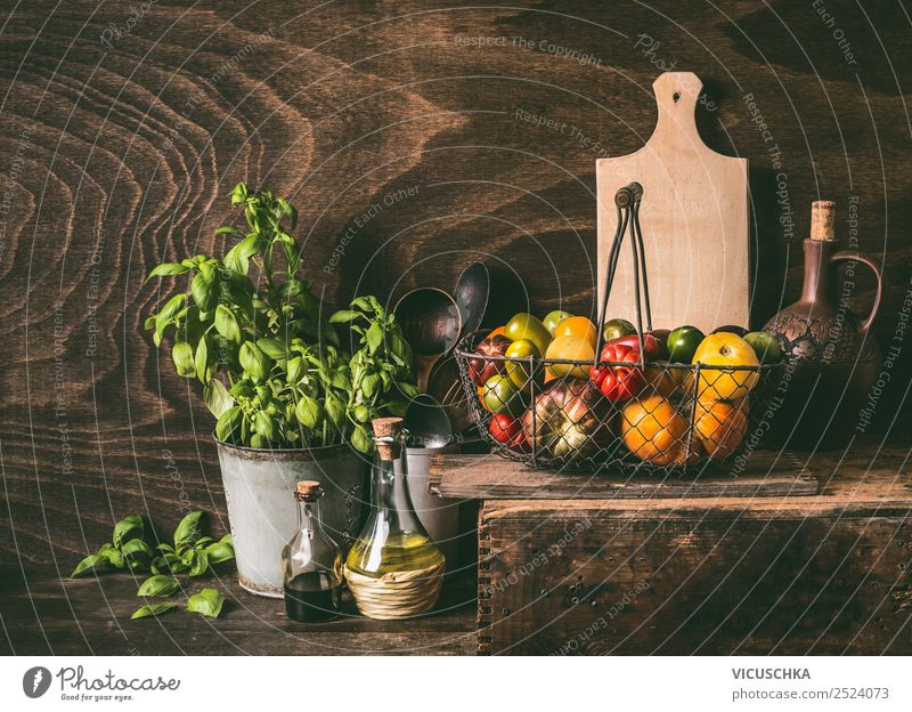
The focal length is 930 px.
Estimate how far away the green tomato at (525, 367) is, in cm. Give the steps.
Endpoints: (523, 339), (523, 390)
Actual size ~ 4.9 cm
Size in pixels = 390 - 339 = 51 px
Distance from the camera = focal length * actual size / size in pixels = 930 * 4.9 / 51 = 89.4 cm
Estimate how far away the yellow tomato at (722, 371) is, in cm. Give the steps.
Endpoints: (726, 331), (726, 400)
Actual size ~ 6.3 cm
Size in pixels = 400 - 331 = 69 px
Distance from the camera = focal length * actual size / size in pixels = 930 * 6.3 / 69 = 84.9 cm
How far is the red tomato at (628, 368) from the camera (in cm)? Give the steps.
Endpoints: (644, 334), (617, 402)
Actual size ~ 6.8 cm
Size in pixels = sqrt((644 - 617)**2 + (402 - 334)**2) = 73 px
Distance from the camera = focal length * actual size / size in pixels = 930 * 6.8 / 73 = 86.6 cm
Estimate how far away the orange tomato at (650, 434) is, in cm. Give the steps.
Endpoints: (654, 395), (654, 464)
Actual size ~ 6.4 cm
Size in pixels = 464 - 395 = 69 px
Distance from the camera = focal length * actual size / size in pixels = 930 * 6.4 / 69 = 86.3 cm
